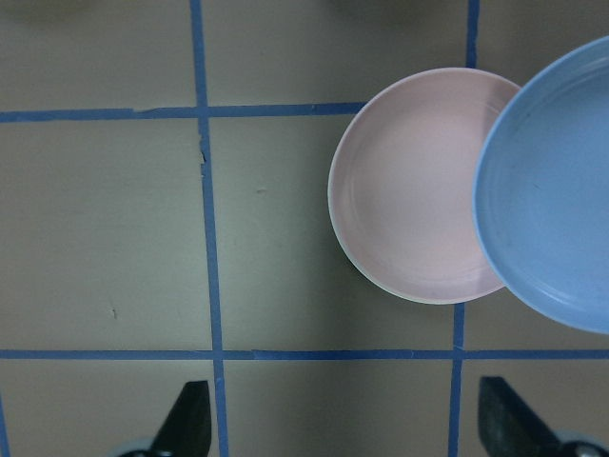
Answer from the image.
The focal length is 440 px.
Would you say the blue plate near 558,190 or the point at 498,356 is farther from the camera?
point at 498,356
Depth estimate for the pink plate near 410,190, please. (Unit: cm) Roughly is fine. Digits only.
41
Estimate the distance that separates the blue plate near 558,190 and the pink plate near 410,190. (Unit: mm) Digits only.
121
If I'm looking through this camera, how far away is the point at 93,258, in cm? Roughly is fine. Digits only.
44
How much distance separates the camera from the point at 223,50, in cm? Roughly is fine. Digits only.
40
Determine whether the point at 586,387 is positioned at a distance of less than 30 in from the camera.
Yep.
